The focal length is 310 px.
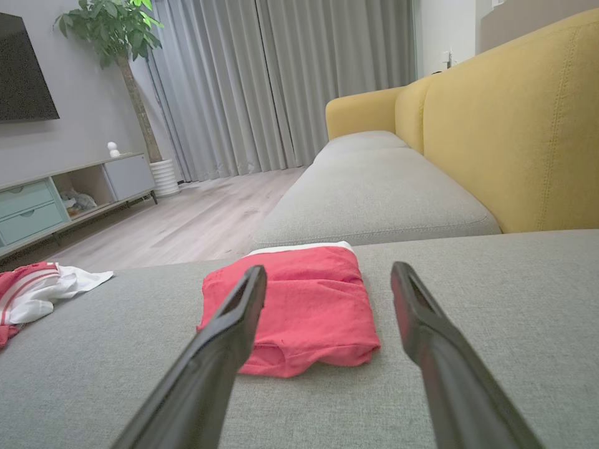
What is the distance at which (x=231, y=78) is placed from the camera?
3.708 meters

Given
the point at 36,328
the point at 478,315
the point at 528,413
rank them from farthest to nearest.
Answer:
the point at 36,328 → the point at 478,315 → the point at 528,413

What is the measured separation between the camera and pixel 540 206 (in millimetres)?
528

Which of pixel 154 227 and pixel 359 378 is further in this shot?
pixel 154 227

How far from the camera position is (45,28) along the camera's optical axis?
2.635 m

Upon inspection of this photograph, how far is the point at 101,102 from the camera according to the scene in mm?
3121

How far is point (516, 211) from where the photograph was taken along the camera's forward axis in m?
0.579

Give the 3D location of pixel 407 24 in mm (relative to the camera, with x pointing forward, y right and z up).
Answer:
(3223, 1116, 2059)

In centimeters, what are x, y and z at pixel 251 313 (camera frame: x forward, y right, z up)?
(8.6, -1.4, -2.5)

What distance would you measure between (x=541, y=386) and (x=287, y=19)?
3952mm

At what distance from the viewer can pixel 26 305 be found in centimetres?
44.3

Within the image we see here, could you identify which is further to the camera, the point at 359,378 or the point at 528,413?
the point at 359,378

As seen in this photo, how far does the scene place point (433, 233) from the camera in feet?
1.979

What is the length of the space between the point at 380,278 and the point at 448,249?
4.73 inches

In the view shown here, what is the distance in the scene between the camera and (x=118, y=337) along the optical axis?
0.351 metres

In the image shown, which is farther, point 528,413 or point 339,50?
point 339,50

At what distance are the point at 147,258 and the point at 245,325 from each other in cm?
187.0

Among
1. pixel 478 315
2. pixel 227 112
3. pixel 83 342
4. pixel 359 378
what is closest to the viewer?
pixel 359 378

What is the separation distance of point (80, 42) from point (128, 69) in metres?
0.408

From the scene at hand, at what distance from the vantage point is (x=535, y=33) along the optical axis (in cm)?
59.5

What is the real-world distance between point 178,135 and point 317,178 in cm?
344.1

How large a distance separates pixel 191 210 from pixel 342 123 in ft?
4.991

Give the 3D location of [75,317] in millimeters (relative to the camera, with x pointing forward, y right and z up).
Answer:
(424, -302, -126)
